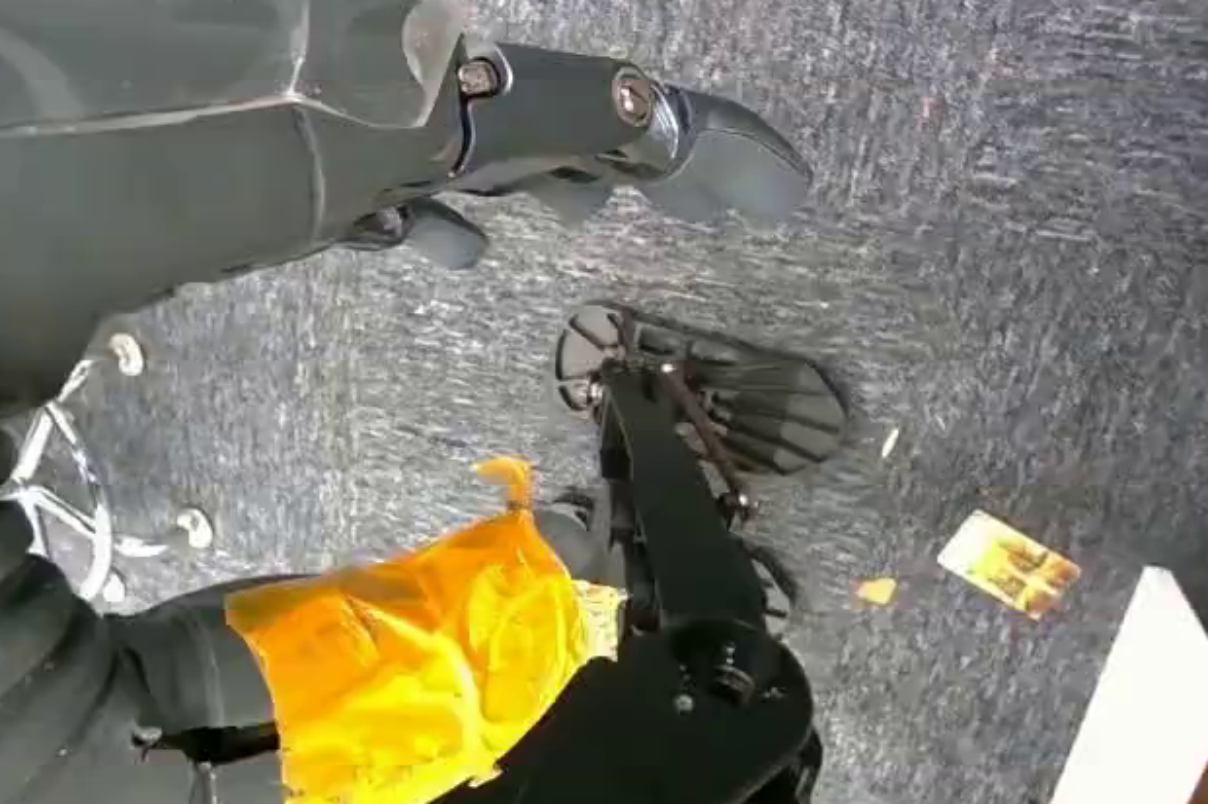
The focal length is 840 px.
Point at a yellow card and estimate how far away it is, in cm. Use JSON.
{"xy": [1008, 565], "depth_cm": 63.0}
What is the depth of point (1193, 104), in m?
0.50
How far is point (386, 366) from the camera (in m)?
0.79
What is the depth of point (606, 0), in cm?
61.1
